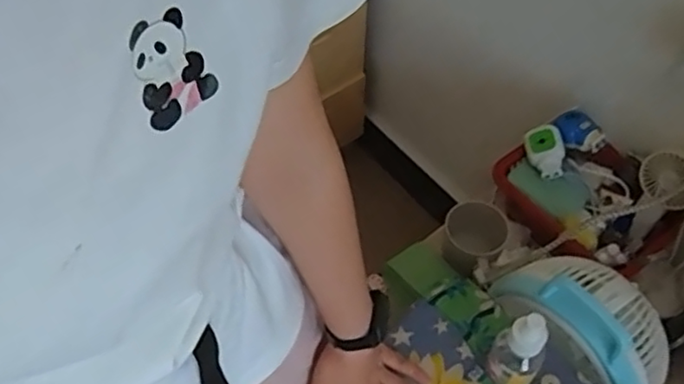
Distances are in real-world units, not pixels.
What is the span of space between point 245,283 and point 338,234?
0.075 m

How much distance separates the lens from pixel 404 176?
1.527m

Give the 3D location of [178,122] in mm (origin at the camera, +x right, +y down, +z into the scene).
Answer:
(-70, -30, 279)

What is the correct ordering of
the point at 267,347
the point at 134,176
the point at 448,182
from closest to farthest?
1. the point at 134,176
2. the point at 267,347
3. the point at 448,182

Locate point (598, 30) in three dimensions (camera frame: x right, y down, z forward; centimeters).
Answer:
(28.5, -18.0, 72.3)

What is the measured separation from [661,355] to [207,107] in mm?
654

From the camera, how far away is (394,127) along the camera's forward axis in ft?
4.619

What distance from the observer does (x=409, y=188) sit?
152.4 cm

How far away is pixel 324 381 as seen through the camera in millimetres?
597

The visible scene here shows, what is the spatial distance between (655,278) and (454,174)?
0.436 m

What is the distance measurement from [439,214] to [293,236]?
1070mm

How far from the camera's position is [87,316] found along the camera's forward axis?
12.28 inches

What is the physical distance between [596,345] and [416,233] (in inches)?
34.29

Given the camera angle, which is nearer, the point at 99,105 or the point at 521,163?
the point at 99,105

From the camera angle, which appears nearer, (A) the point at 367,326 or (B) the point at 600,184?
(A) the point at 367,326

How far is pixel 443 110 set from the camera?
1.246 meters

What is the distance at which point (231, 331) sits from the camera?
44.6cm

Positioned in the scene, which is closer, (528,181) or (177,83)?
(177,83)

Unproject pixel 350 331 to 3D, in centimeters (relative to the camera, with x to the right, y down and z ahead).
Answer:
(0.7, 11.6, 54.1)

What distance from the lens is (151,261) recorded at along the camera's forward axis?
0.314m

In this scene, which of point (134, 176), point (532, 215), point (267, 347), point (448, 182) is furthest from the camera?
point (448, 182)

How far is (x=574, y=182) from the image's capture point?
95.2 cm

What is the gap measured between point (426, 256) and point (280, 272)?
494 mm
